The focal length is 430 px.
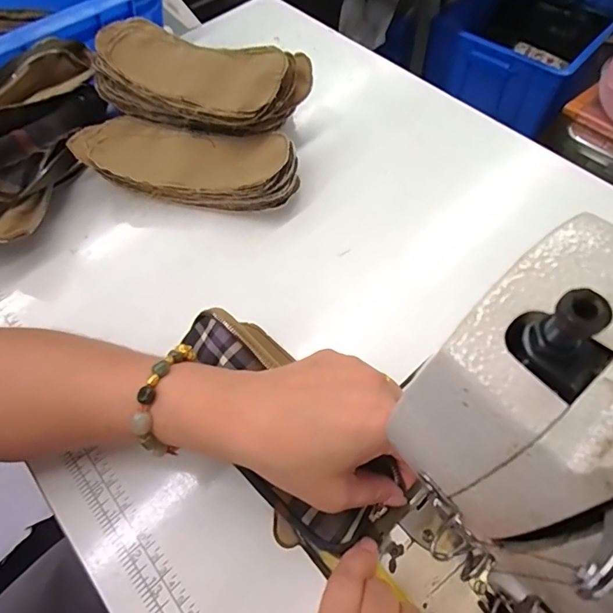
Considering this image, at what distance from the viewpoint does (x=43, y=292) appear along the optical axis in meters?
0.384

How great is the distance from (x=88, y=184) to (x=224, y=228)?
0.513ft

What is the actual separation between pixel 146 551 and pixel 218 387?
0.126 meters

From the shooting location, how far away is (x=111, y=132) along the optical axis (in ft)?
1.408

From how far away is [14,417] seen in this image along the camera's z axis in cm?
25.1

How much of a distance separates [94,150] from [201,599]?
38.4 centimetres

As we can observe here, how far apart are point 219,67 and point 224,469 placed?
37.3 centimetres

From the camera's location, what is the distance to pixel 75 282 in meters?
0.390

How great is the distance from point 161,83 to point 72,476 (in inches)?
14.28

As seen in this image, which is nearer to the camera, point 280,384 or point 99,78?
point 280,384

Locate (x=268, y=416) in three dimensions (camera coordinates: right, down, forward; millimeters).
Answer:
(-21, 60, 234)

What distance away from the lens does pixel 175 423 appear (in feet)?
0.781

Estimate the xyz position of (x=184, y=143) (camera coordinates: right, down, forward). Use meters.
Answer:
(-0.121, -0.162, 0.427)

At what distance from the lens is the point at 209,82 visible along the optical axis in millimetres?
417

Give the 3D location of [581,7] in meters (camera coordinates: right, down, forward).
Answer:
(0.721, -0.783, 1.128)

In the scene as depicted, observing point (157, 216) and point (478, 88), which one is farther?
point (478, 88)

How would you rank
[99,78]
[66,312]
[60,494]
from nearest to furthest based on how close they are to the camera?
1. [60,494]
2. [66,312]
3. [99,78]

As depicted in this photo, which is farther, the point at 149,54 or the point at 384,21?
the point at 384,21

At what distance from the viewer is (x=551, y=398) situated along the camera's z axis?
0.321ft

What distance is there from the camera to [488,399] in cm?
10.3

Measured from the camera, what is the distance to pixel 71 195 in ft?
1.412

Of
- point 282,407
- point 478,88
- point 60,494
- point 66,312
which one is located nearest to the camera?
point 282,407

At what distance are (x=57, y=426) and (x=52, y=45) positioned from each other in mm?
387
